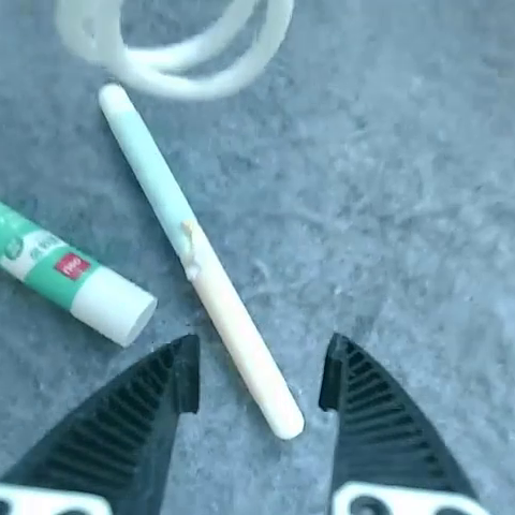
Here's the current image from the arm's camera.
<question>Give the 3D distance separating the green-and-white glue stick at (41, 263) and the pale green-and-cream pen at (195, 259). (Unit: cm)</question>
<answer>About 5.1 cm.</answer>
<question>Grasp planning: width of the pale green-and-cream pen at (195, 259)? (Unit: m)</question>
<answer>About 0.012 m.</answer>
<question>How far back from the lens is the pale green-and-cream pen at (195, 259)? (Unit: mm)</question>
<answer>About 169 mm.</answer>
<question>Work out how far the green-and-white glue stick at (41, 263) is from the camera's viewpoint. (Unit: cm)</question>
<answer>About 16.0 cm.</answer>
